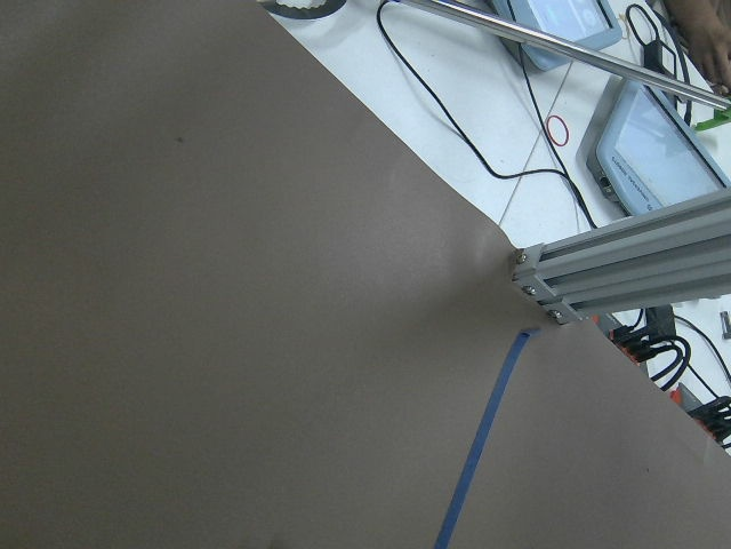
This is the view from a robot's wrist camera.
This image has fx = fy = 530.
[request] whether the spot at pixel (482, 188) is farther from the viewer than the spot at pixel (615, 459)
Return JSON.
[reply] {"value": true}
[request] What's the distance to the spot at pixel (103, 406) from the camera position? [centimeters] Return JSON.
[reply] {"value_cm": 26.0}
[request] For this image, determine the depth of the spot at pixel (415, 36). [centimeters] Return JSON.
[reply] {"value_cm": 57.8}
